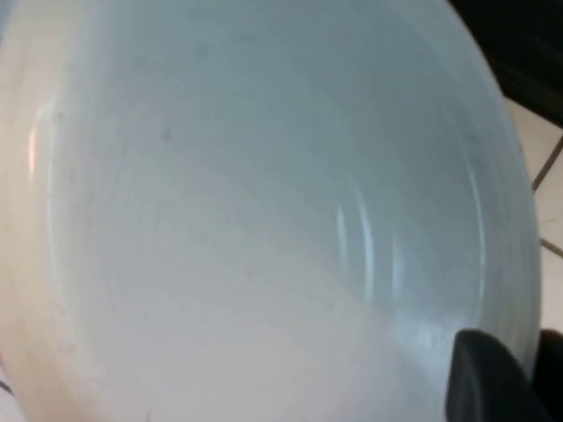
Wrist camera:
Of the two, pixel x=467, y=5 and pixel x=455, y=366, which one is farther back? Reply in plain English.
Pixel x=467, y=5 lies farther out.

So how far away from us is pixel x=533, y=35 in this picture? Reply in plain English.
Around 0.225 m.

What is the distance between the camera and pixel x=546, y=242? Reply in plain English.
0.245 m.

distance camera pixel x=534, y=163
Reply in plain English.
Depth: 0.243 m.

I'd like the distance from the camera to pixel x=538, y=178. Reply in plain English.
The camera is 0.244 m from pixel x=538, y=178.

